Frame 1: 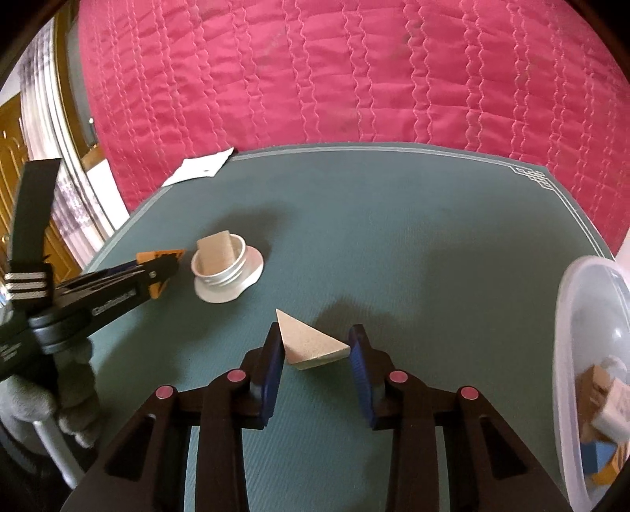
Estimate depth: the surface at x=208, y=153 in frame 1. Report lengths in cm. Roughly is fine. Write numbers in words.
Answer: Forty-seven centimetres
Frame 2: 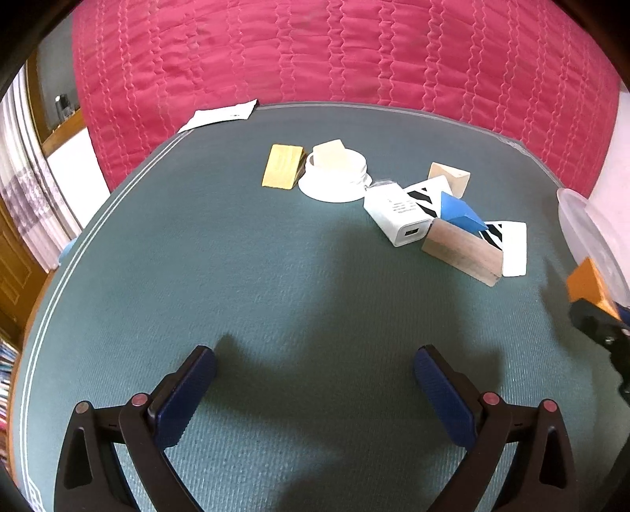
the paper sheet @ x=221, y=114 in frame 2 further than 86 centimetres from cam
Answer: No
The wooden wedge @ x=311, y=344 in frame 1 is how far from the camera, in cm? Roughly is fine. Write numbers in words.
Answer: Eleven centimetres
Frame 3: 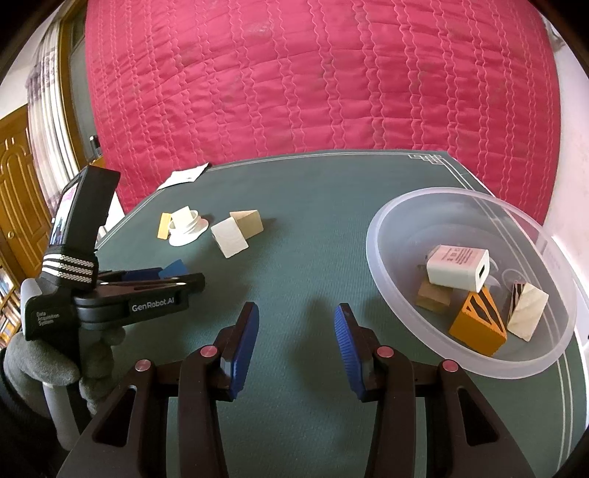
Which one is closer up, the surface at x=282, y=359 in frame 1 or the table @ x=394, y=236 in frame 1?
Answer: The surface at x=282, y=359 in frame 1
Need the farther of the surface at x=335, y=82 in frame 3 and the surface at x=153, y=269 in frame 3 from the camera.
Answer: The surface at x=335, y=82 in frame 3
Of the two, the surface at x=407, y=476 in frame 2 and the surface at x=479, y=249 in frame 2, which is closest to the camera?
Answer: The surface at x=407, y=476 in frame 2
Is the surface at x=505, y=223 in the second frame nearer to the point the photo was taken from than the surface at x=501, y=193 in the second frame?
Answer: Yes
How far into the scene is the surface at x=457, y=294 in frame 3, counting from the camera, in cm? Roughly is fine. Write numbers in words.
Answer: Fifteen centimetres
